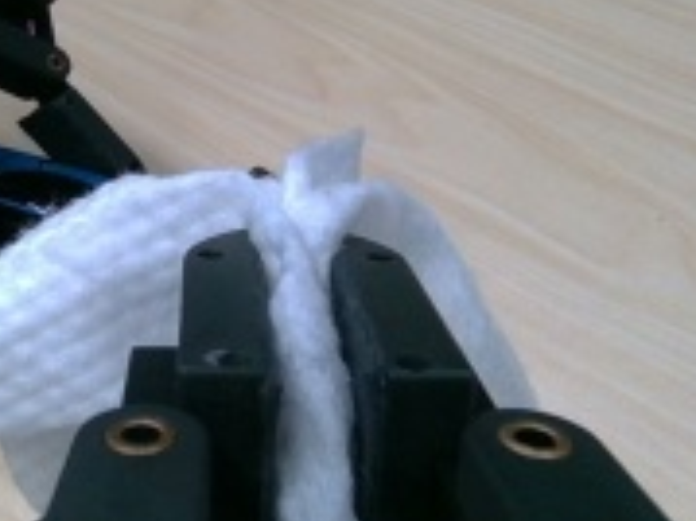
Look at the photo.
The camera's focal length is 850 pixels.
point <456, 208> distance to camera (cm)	25.1
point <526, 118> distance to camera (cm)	28.0
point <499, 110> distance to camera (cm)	28.3
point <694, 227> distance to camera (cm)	24.2
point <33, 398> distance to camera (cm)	11.2
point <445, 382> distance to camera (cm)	7.8
